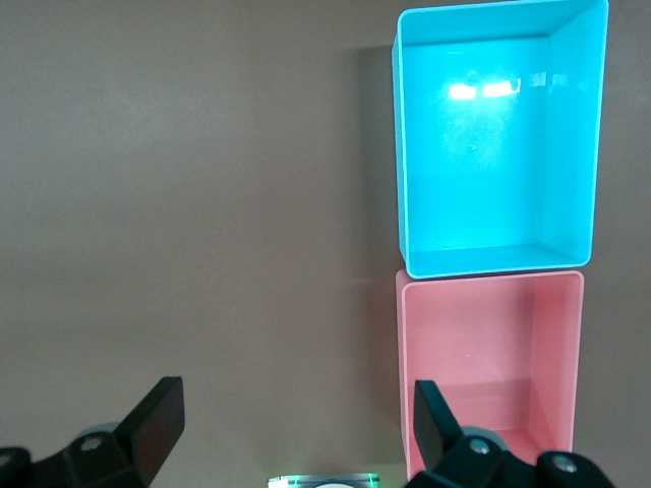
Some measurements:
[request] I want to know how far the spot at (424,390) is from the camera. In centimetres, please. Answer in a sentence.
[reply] The distance between the lens and the spot at (424,390) is 13.5 centimetres.
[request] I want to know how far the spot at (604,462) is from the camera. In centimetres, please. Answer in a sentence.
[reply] The distance between the lens and the spot at (604,462) is 68.4 centimetres.
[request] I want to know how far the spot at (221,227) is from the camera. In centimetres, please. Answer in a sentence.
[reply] The distance between the lens and the spot at (221,227) is 59.4 centimetres.
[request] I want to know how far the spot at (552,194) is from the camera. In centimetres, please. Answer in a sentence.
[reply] The distance between the lens and the spot at (552,194) is 56.6 centimetres.
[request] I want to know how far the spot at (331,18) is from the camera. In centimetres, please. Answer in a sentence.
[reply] The distance between the lens and the spot at (331,18) is 53.4 centimetres.
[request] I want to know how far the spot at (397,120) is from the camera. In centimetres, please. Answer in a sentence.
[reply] The distance between the lens and the spot at (397,120) is 52.7 centimetres.
